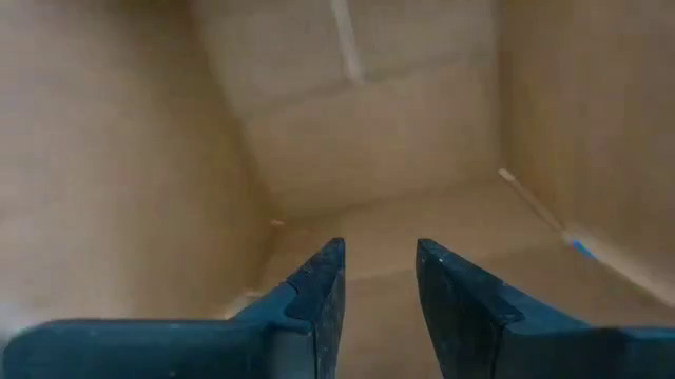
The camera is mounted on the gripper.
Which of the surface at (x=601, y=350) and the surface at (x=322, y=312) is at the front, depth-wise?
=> surface at (x=601, y=350)
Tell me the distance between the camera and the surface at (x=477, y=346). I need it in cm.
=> 6.1
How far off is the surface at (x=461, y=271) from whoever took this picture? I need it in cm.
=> 7.6
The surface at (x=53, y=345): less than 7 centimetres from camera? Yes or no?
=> Yes
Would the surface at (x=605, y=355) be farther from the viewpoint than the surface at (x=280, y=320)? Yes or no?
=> No
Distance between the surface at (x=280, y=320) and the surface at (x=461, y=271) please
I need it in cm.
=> 4.2
